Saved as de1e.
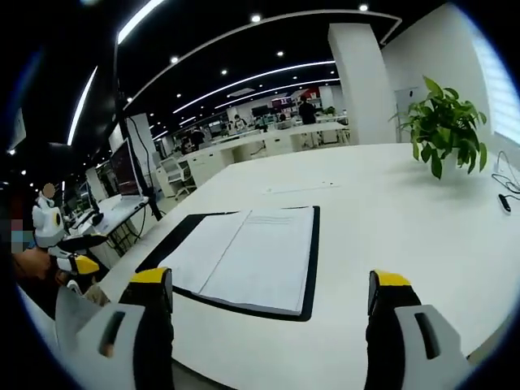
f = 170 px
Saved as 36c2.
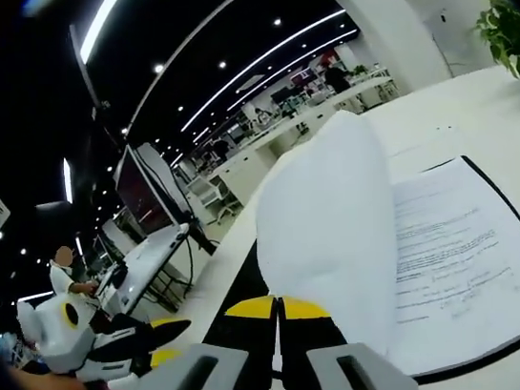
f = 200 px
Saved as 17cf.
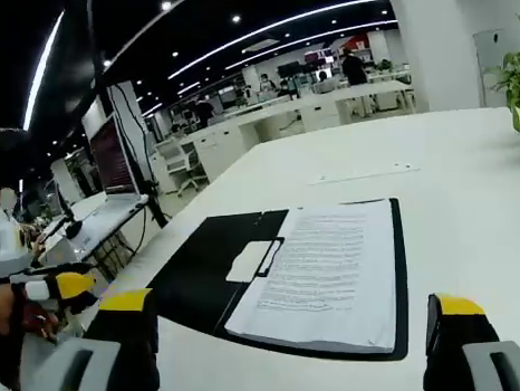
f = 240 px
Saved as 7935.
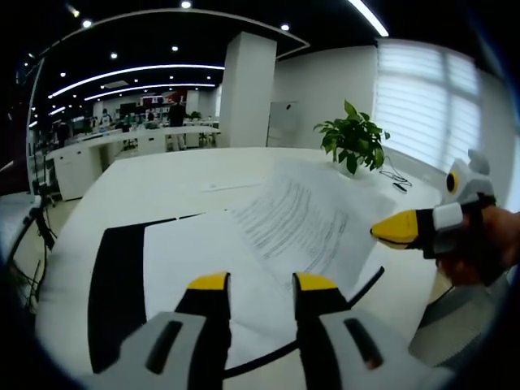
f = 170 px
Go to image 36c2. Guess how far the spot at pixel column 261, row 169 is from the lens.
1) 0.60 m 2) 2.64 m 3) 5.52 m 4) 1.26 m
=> 2
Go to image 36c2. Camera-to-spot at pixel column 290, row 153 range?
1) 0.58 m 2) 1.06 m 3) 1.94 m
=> 2
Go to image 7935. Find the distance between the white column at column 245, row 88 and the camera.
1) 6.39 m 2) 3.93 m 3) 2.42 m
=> 3
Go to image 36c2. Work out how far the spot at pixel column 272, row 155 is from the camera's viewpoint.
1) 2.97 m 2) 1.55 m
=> 1
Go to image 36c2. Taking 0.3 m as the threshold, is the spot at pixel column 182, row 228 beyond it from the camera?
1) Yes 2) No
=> 1
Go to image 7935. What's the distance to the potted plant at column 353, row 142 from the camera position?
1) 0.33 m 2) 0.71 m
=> 2
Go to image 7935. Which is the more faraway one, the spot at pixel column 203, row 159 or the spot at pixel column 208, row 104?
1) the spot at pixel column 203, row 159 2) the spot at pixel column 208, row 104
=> 2
